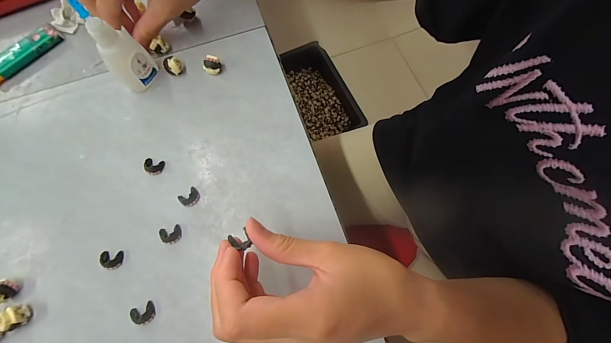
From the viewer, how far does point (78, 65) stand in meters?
0.281

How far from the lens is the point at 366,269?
0.165 m

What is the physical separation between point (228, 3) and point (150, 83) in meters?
0.122

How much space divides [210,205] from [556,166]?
0.277 m

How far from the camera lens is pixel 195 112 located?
26.1cm

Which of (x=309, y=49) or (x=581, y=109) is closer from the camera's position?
(x=581, y=109)

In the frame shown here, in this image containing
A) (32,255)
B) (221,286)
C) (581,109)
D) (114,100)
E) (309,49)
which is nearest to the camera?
(221,286)

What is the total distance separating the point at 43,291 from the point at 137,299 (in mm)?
77

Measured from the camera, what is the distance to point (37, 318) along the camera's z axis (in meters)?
0.209

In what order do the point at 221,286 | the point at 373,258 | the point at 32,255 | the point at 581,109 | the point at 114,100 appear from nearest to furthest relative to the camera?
the point at 221,286 < the point at 373,258 < the point at 581,109 < the point at 32,255 < the point at 114,100

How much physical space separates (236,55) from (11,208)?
239mm

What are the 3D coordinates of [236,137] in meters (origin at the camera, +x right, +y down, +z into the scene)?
(-0.063, -0.031, 0.253)

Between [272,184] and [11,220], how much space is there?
22.0cm

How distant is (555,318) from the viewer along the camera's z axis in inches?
9.12

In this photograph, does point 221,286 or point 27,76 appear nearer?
point 221,286

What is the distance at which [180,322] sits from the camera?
0.676 feet

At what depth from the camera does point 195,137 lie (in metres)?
0.254

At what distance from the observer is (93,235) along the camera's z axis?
227mm

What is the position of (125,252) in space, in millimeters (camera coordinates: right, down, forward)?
(-144, 65, 223)

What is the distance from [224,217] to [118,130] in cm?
13.2

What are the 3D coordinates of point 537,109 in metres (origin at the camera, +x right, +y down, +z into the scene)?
(0.185, -0.050, 0.224)

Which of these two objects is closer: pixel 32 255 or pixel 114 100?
pixel 32 255

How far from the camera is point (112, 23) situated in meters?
0.239
